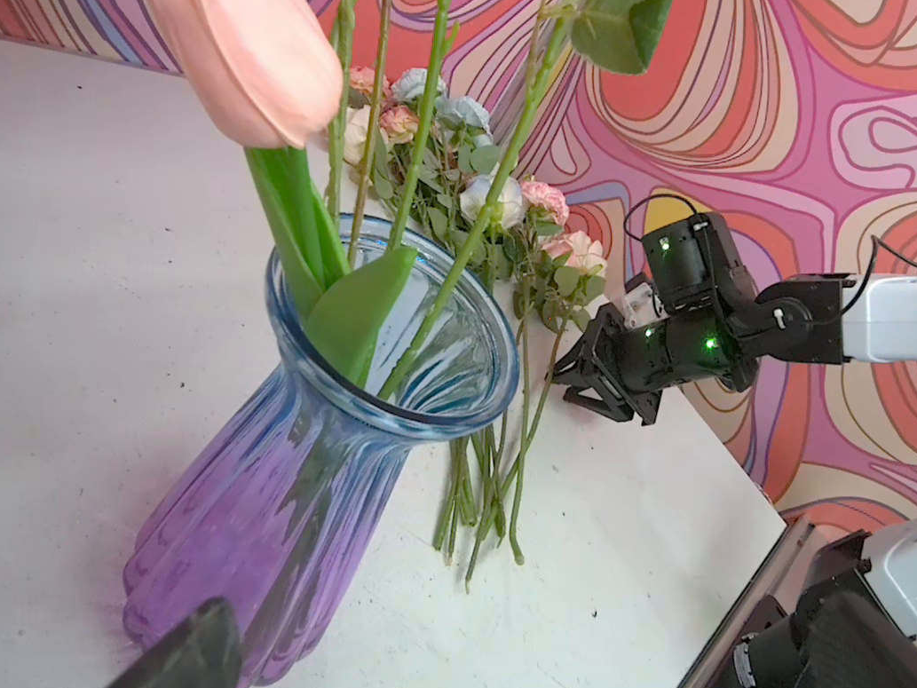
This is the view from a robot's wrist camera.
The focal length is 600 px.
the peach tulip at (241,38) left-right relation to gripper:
Left
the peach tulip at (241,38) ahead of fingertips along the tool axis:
78 millimetres
